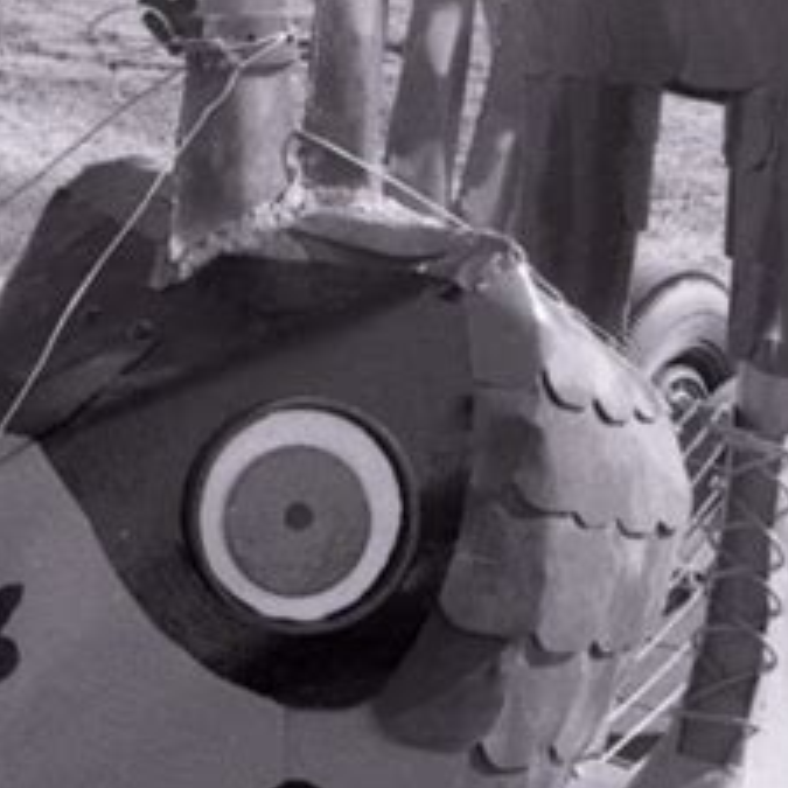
depth order the metal leg near (754, 600) vs the white eye ring near (271, 523) - farther: The metal leg
depth reading for the bird head sculpture near (218, 569): 257 centimetres
Euclidean distance the white eye ring near (271, 523) to the metal leg near (754, 600): 114 centimetres
point-to-point distance the point at (481, 292)–the bird head sculpture near (218, 569): 31 centimetres
the point at (327, 166) z distance from camera: 277 centimetres
